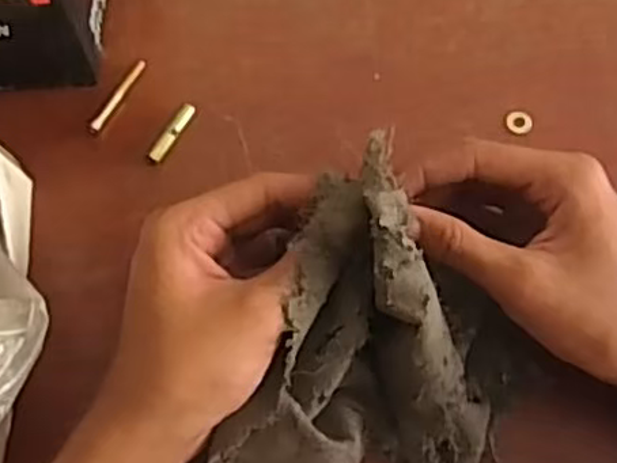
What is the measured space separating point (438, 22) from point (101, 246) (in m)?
0.223

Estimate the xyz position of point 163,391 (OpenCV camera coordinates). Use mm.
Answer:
(-55, 62, 331)

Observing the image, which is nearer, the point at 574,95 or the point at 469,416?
the point at 469,416

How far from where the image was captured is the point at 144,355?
0.339 meters

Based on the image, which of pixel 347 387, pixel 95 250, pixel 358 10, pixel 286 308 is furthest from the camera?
pixel 358 10

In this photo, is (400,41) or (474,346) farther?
(400,41)

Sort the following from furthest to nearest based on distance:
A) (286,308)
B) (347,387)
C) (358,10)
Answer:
1. (358,10)
2. (347,387)
3. (286,308)

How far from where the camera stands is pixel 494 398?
1.283ft

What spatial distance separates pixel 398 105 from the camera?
0.466m

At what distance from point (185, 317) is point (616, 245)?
7.00 inches

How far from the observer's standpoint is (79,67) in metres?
0.458

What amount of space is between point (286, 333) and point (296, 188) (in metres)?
0.063

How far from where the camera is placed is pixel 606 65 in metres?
0.470

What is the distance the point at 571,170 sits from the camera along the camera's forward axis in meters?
0.353

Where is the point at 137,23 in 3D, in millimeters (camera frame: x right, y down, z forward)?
(-95, -116, 490)

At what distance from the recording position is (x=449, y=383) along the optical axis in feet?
1.203

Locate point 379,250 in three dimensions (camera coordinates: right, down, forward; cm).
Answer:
(2.9, 0.8, 34.1)

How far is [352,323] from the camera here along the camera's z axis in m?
0.363

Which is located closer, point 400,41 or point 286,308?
point 286,308

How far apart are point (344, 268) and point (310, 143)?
117mm

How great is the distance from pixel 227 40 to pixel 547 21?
0.595ft

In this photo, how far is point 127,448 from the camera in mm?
330

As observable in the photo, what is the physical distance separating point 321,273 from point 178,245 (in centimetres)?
6.0
